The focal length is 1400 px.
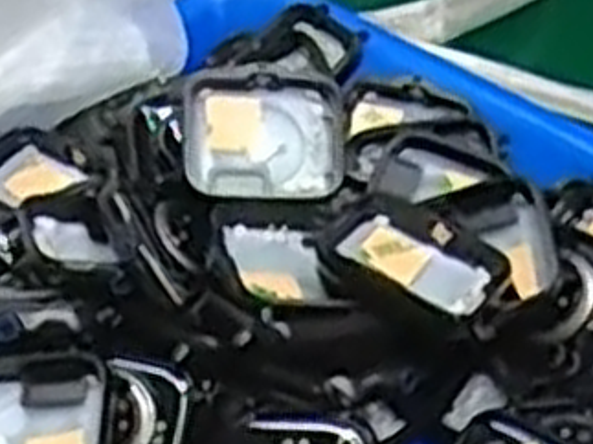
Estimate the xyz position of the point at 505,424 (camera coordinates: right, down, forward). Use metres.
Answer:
(0.049, 0.047, 0.326)

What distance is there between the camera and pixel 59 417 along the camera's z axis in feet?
1.096

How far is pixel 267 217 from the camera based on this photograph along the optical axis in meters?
0.365

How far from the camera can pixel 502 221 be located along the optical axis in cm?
35.6

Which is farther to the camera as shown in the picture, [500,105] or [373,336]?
[500,105]

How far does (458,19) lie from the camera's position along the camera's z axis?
47.0 centimetres

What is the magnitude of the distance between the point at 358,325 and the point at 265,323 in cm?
2.3

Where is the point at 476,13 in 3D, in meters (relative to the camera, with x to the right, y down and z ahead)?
(0.060, -0.070, 0.473)

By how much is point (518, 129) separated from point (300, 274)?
3.94 inches

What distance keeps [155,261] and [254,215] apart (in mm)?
32

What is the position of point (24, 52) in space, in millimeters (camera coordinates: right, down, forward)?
(-80, -50, 410)

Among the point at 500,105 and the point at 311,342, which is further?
the point at 500,105

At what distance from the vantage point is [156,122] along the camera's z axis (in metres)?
0.388

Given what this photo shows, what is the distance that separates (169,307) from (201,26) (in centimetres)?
13.6

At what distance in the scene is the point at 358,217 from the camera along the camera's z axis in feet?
1.158

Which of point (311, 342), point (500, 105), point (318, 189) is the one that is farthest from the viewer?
point (500, 105)

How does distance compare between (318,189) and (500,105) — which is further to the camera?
(500,105)

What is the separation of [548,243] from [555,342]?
2.6 cm

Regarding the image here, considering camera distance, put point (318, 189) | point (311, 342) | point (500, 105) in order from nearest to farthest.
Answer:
point (311, 342), point (318, 189), point (500, 105)

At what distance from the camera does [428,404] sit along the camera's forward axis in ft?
1.158

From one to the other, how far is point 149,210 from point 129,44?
0.081 metres

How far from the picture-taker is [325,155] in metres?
0.377

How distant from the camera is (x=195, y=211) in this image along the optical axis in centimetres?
36.2
